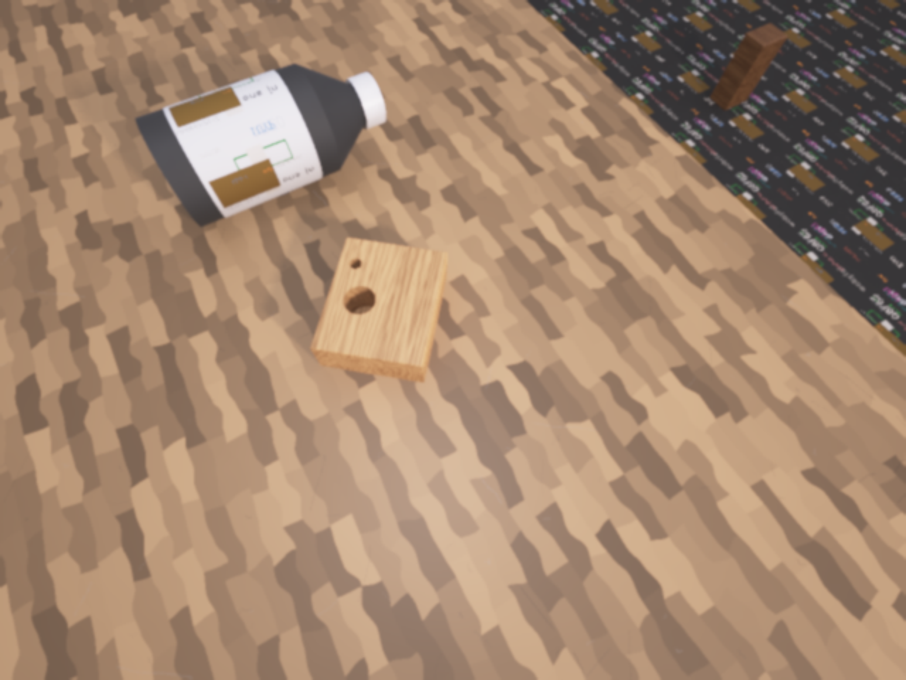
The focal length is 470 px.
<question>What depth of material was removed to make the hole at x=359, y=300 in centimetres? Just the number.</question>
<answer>2</answer>
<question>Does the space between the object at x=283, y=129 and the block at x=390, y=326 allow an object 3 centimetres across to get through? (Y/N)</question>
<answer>Y</answer>
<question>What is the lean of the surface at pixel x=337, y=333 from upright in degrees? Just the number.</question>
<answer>90</answer>
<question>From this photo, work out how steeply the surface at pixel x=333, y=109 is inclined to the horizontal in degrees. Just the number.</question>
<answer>56</answer>
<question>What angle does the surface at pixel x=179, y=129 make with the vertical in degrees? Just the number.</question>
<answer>75</answer>
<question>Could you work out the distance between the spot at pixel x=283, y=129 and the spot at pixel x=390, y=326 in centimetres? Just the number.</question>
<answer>13</answer>
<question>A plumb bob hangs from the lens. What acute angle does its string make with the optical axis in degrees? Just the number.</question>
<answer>26</answer>
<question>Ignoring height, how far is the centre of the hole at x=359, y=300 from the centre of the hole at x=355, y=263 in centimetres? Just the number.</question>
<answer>2</answer>
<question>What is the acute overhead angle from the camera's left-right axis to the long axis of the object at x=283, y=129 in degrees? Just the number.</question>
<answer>31</answer>
